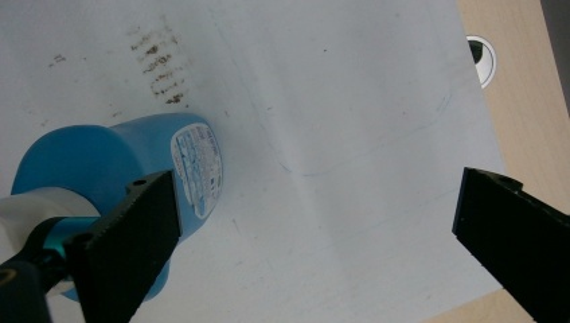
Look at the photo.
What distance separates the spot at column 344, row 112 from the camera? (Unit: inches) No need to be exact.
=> Estimated at 11 inches.
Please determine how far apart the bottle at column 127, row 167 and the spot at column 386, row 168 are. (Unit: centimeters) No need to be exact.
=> approx 24 centimeters
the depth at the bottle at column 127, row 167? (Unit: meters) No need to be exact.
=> Its depth is about 0.11 meters.
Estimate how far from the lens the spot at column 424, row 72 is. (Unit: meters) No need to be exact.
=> Its depth is about 0.27 meters.
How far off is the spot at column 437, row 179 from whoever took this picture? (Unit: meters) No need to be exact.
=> Roughly 0.29 meters.
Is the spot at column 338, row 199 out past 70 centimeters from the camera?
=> No.
